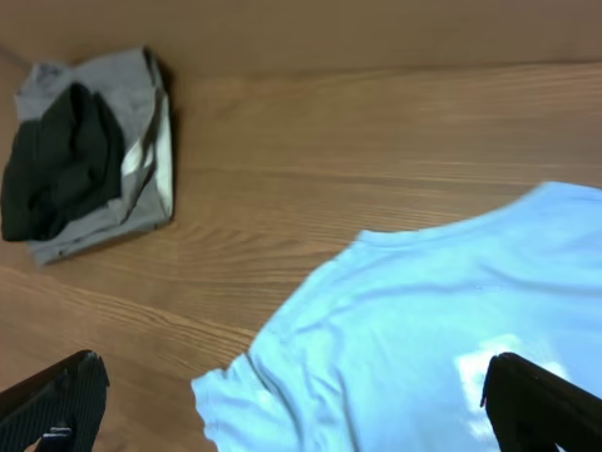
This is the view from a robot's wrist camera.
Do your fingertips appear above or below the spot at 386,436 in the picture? above
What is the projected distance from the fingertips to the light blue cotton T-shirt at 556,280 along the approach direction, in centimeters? around 26.3cm
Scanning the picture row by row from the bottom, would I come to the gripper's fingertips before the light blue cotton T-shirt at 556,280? yes
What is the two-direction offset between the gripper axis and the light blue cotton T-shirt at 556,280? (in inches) right 9.9in, down 5.5in
